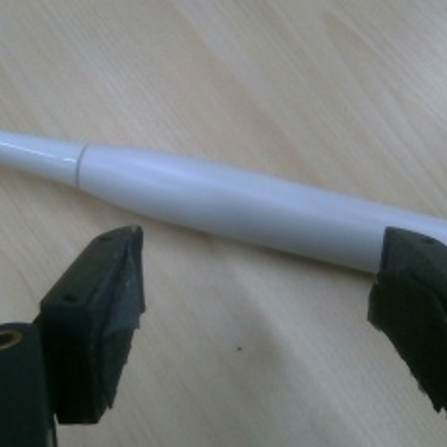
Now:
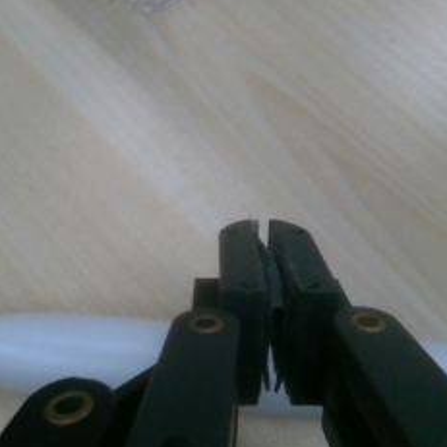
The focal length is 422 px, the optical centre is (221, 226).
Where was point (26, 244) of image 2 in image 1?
[131, 108]
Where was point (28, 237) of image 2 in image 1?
[133, 103]
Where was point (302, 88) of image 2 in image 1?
[369, 32]
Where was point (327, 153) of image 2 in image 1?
[386, 86]
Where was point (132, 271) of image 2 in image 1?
[220, 145]
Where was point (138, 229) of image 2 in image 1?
[227, 113]
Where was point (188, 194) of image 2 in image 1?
[270, 95]
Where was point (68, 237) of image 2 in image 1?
[168, 109]
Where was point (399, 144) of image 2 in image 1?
[445, 89]
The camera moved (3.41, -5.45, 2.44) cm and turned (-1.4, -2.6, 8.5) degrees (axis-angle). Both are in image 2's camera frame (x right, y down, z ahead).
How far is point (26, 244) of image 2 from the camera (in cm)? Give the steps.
In image 1: (131, 108)
Lens distortion: small
Corrected for the turn = (131, 108) rotated by (1.4, 2.6, -8.5) degrees = (133, 111)
Parallax in y = 111 - 244 = -133 px
Pixels from centre = 111 - 226 = -115 px
Depth = (focal length · move down - pixels from centre · move ahead) / parallax = (422 · (-5.45) - (-115) · 2.44) / (-133) = (-2299.9 - (-280.6)) / (-133) = -2019.3 / (-133) = 15.2 cm
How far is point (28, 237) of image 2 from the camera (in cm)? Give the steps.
In image 1: (133, 103)
Lens distortion: small
Corrected for the turn = (133, 103) rotated by (1.4, 2.6, -8.5) degrees = (134, 106)
Parallax in y = 106 - 237 = -131 px
Pixels from centre = 106 - 226 = -120 px
Depth = (focal length · move down - pixels from centre · move ahead) / parallax = (422 · (-5.45) - (-120) · 2.44) / (-131) = (-2299.9 - (-292.8)) / (-131) = -2007.1 / (-131) = 15.3 cm
